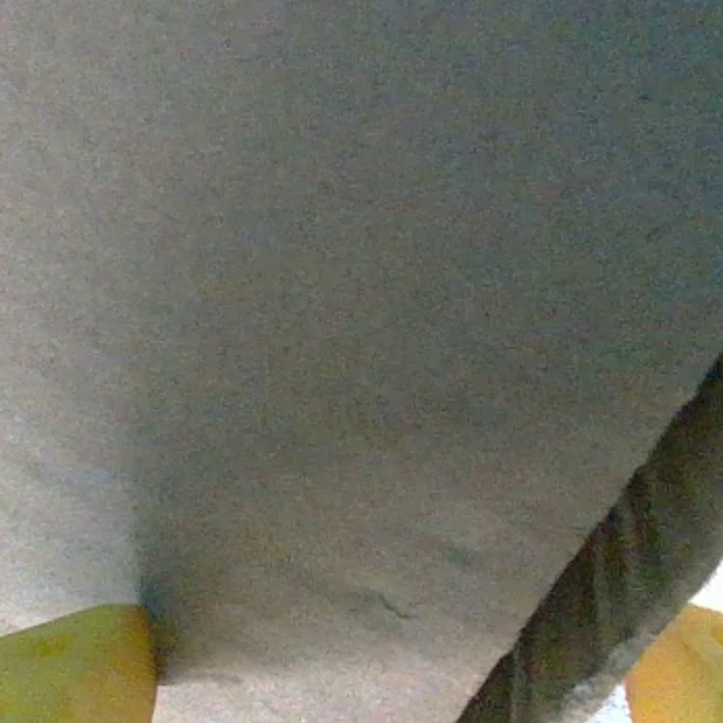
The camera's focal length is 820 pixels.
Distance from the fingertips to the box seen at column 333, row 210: 2 inches.
